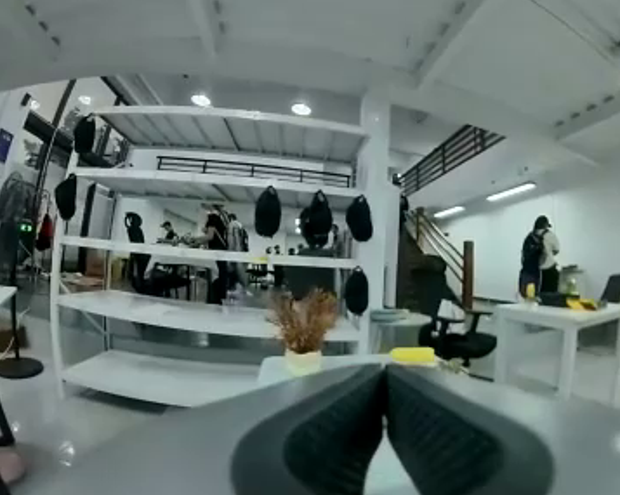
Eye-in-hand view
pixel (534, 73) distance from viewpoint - 159 cm.
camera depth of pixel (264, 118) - 152 cm.
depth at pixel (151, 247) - 145 cm.
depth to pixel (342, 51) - 205 cm.
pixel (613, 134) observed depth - 171 cm.
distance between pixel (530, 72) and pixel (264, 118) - 247 cm.
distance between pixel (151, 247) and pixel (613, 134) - 486 cm.
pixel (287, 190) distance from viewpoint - 151 cm.
